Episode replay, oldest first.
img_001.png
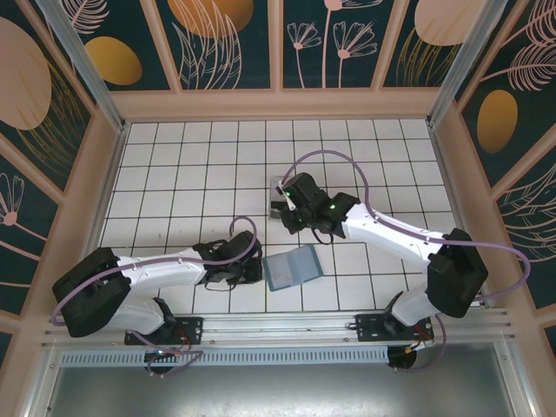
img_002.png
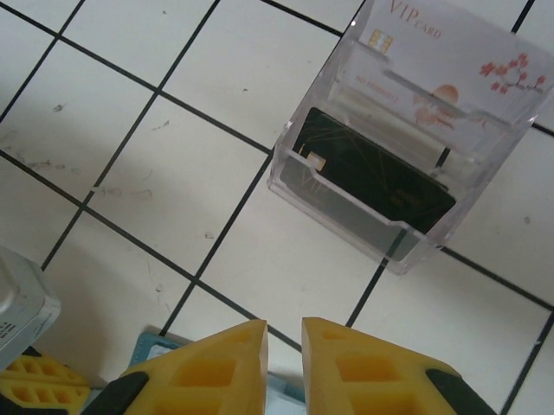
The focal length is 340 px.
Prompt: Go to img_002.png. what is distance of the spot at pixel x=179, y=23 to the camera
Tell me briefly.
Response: In camera coordinates, the spot at pixel x=179, y=23 has a depth of 25.8 cm.

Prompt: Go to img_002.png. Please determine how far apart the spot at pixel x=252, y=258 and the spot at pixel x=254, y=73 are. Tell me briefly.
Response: The spot at pixel x=252, y=258 and the spot at pixel x=254, y=73 are 13.3 cm apart.

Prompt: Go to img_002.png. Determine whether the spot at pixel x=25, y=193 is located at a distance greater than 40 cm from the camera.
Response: No.

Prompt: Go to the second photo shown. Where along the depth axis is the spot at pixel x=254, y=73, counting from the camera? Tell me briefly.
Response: The depth of the spot at pixel x=254, y=73 is 24.6 cm.

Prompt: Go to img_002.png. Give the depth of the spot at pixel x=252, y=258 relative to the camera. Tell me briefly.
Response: The spot at pixel x=252, y=258 appears at a camera distance of 22.5 cm.

